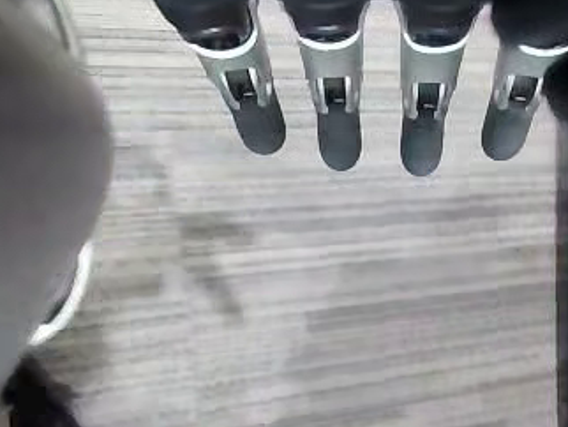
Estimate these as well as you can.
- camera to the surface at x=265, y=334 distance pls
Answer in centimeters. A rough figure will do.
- About 61cm.
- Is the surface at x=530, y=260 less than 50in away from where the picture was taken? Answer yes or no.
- Yes.
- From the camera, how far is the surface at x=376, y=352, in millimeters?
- It's about 617mm away.
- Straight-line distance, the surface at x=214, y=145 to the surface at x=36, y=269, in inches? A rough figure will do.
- roughly 19in
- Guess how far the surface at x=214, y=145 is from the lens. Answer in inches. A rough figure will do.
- Approximately 24in.
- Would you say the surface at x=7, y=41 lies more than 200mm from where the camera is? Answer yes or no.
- No.
